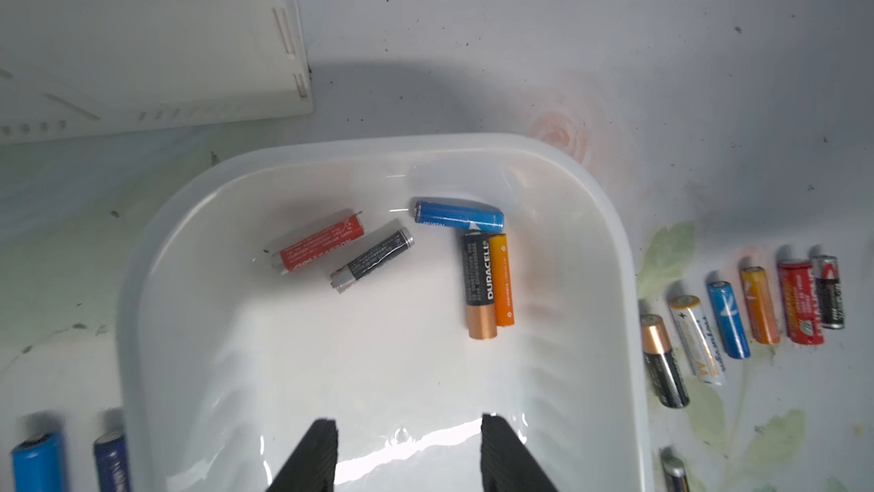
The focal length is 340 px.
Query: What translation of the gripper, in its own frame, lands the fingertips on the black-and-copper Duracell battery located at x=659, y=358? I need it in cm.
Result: 13.7 cm right, 5.7 cm down, 7.3 cm forward
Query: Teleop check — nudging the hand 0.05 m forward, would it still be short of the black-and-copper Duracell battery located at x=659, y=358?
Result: yes
